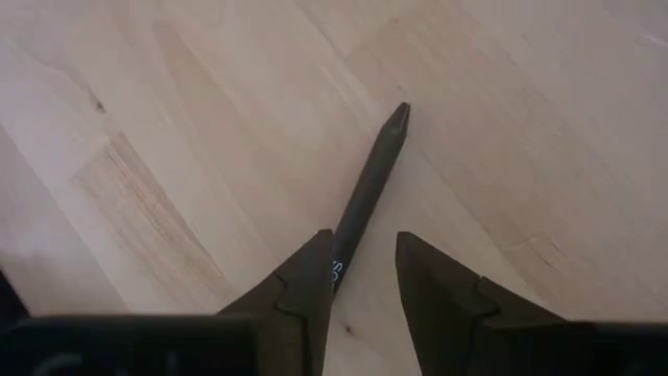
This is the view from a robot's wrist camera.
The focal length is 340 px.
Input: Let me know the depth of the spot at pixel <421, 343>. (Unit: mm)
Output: 81 mm
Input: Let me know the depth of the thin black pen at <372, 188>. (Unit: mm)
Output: 123 mm
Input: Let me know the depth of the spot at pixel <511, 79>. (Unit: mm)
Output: 120 mm
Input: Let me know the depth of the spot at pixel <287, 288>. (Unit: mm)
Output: 65 mm
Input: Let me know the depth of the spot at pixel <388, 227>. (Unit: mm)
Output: 128 mm
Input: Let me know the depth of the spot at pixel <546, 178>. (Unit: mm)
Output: 118 mm
